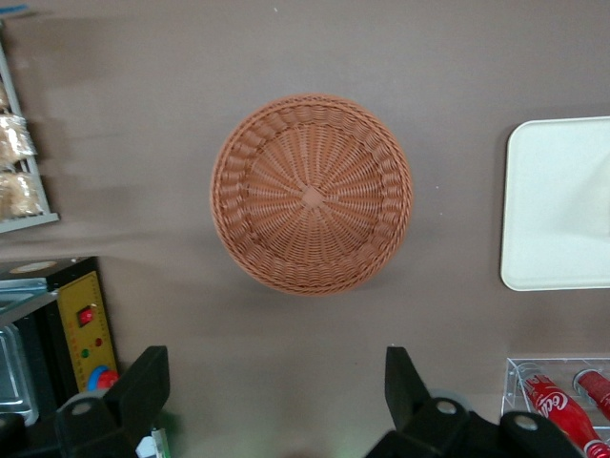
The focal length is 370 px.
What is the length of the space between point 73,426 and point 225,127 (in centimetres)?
52.8

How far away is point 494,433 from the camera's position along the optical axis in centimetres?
9.9

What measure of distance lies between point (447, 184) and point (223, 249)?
14.74 inches

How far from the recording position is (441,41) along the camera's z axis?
0.53m

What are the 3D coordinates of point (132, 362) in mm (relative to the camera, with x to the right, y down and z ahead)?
(-318, 233, 669)

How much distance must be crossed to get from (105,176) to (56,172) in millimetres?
82

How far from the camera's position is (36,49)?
566 mm

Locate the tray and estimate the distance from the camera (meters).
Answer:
[558,204], 0.569 meters

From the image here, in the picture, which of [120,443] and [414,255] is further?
[414,255]

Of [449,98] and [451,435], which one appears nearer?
[451,435]

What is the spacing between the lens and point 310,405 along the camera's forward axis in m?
0.67

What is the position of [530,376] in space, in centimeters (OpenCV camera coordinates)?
(37.2, 23.8, 61.3)

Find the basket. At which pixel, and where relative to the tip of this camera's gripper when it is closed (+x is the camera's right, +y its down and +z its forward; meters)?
[312, 194], offset (0.019, -0.114, 0.408)

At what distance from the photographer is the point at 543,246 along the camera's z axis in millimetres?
583

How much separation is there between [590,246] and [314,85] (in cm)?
50.0

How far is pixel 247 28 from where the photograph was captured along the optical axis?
543mm

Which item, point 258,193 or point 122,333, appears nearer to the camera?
point 258,193

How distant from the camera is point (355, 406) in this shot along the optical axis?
0.66m

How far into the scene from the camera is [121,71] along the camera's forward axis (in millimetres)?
566
